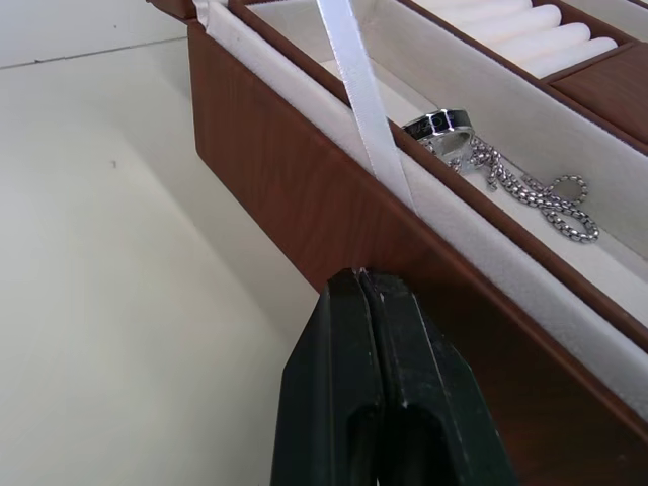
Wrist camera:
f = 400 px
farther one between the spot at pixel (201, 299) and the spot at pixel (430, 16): The spot at pixel (430, 16)
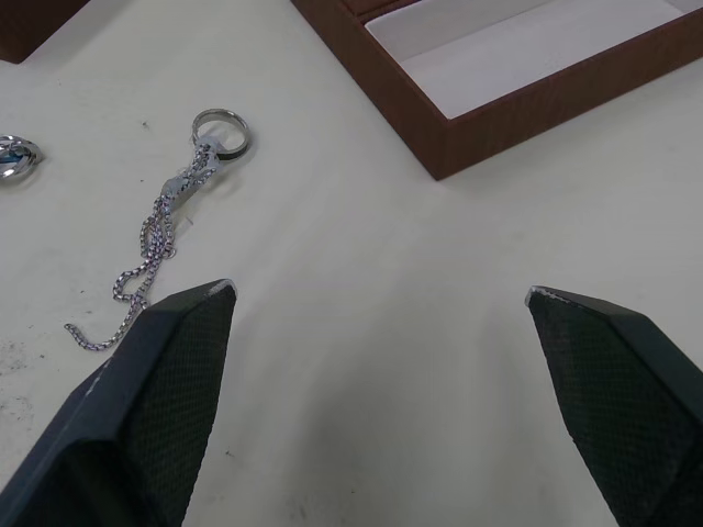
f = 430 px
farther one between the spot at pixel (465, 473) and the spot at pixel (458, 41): The spot at pixel (458, 41)
